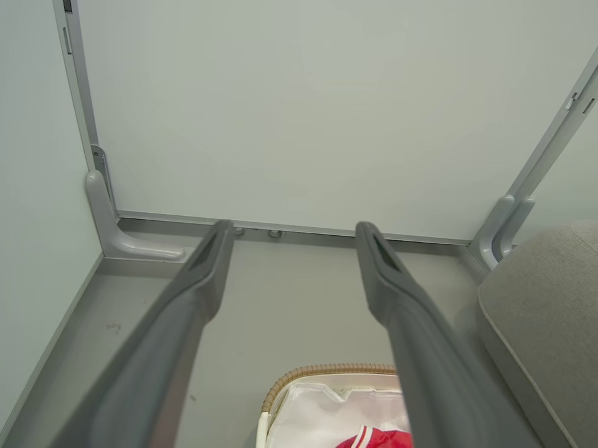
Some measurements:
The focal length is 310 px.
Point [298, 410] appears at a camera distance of 41.3 cm.
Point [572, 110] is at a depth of 67.5 cm.
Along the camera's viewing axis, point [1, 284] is 32.1 cm out.
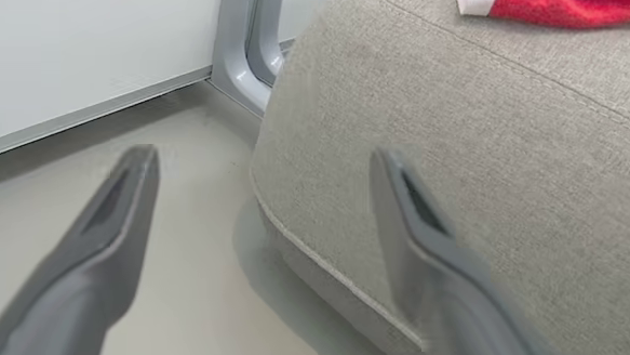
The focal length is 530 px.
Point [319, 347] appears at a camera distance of 53.2 cm.
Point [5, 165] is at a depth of 58.1 cm.
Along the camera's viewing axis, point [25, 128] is 52.8 cm out.
